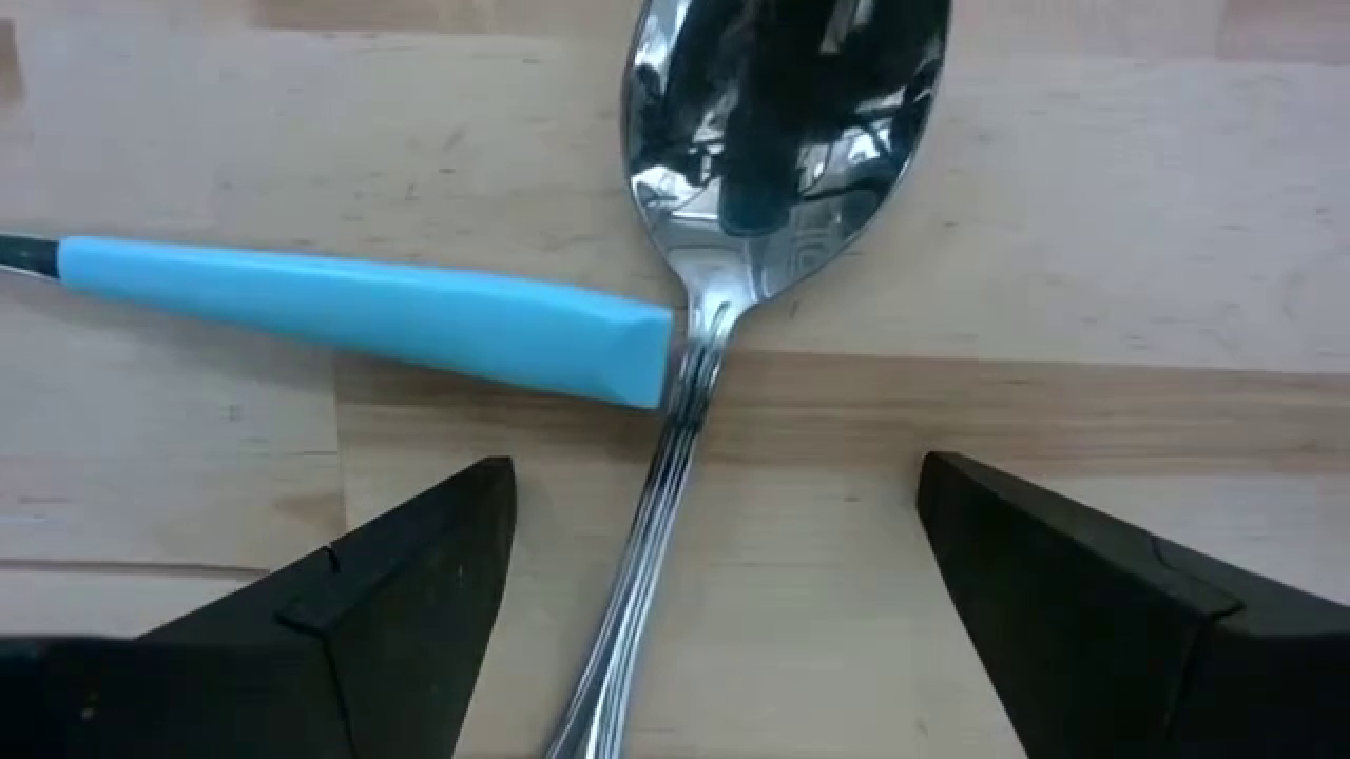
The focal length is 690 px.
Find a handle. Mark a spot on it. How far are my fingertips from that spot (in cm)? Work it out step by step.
Where the fingertips would meet: at (740, 495), depth ≈ 10.9 cm
Handle: at (560, 338), depth ≈ 9.8 cm
Forward = object depth - fingertip depth = 9.8 - 10.9 = -1.1 cm
Right of the fingertips ≈ -2.7 cm
Down from the fingertips ≈ -2.4 cm
Distance = √(forward² + right² + down²) = √((-1.1)² + (-2.7)² + (-2.4)²) = 3.8 cm
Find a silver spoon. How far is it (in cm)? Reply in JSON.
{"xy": [775, 85], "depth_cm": 8.9}
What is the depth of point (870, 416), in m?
0.108
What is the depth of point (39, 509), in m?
0.119
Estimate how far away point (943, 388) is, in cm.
10.7
